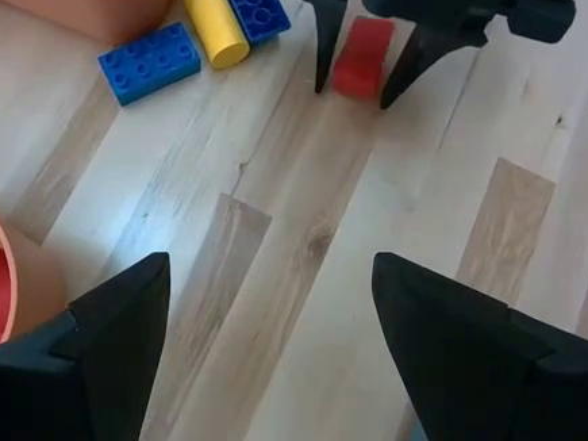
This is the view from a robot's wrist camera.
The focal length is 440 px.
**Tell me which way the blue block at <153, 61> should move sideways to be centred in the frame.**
Right

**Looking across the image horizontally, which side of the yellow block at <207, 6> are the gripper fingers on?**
Right

